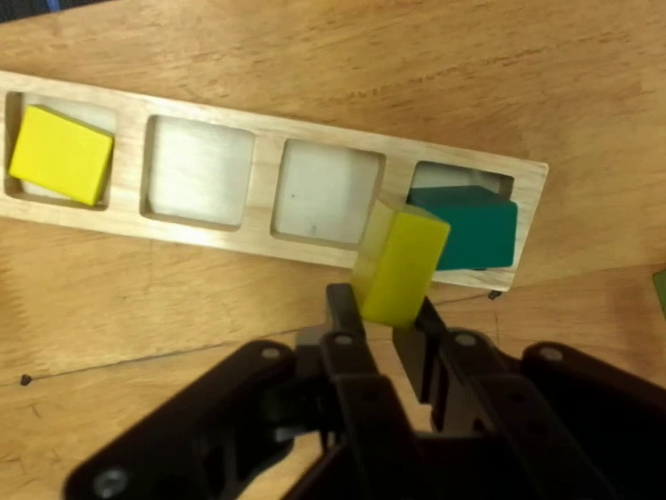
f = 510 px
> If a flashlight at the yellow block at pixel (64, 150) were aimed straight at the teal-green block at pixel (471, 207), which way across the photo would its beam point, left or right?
right
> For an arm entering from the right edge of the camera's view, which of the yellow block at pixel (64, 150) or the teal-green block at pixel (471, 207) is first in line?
the teal-green block
